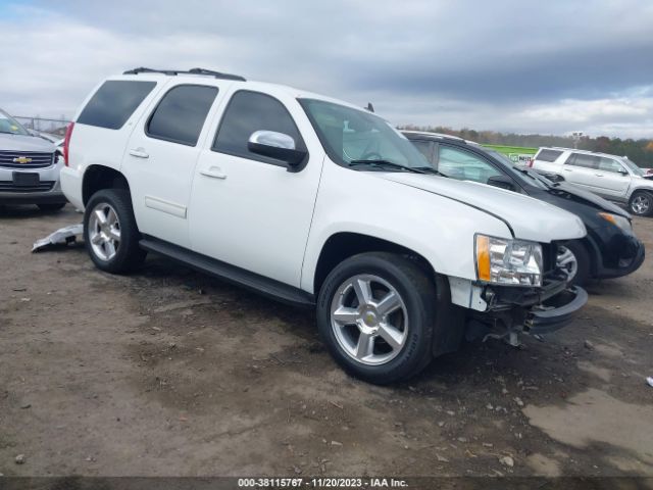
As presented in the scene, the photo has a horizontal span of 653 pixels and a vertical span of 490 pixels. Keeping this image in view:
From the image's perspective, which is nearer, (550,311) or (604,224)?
(550,311)

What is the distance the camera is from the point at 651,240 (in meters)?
11.5

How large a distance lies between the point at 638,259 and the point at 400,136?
3.66m

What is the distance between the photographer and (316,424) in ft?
9.96

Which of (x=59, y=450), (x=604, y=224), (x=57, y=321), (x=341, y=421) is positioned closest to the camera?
(x=59, y=450)

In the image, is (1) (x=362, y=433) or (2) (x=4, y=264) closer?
(1) (x=362, y=433)

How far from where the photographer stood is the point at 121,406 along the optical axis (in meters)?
3.04

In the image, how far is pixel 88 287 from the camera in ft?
16.5

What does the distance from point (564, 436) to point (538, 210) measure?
1429 mm

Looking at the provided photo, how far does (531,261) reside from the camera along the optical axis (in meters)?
3.26

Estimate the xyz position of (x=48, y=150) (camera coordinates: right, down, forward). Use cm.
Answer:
(-436, -148, 848)

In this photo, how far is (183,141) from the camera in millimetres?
4641

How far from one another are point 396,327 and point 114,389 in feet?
5.86

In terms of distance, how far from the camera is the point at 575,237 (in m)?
3.65

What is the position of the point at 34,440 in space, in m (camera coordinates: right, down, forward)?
(-1.44, 0.96, 2.66)

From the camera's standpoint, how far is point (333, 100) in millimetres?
4645

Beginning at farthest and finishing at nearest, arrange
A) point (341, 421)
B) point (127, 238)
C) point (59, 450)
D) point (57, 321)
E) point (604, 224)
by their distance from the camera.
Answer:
point (604, 224) > point (127, 238) > point (57, 321) > point (341, 421) > point (59, 450)

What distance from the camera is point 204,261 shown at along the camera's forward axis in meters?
4.54

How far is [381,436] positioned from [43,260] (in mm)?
4547

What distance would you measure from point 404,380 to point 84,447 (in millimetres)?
1887

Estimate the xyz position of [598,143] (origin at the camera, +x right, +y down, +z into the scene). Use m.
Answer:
(18.54, -6.92, 36.84)

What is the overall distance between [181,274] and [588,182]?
590 inches

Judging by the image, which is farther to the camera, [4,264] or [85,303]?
[4,264]
